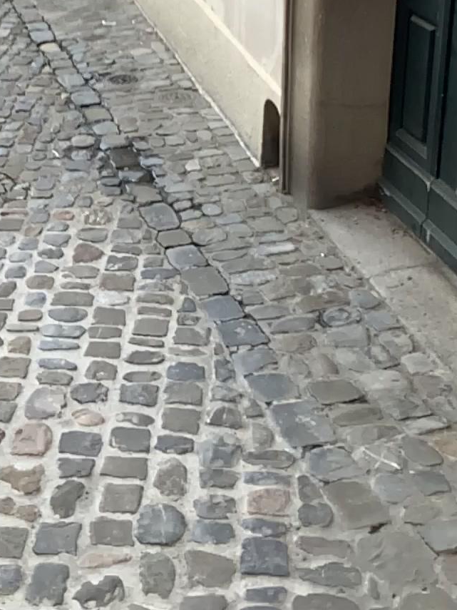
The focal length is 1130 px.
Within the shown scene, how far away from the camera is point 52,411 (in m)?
2.75

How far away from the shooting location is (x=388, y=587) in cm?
226

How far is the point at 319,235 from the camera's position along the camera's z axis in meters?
3.62

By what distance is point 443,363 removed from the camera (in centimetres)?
297

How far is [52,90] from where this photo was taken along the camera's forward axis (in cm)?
484

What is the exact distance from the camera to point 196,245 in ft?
11.7

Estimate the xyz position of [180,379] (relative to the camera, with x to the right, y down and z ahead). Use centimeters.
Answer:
(-12, 18, 289)

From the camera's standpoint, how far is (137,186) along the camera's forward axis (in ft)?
13.0

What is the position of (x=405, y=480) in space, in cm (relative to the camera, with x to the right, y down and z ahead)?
(37, 37, 255)

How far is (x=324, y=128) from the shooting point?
144 inches

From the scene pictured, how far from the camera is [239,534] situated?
2.39 meters
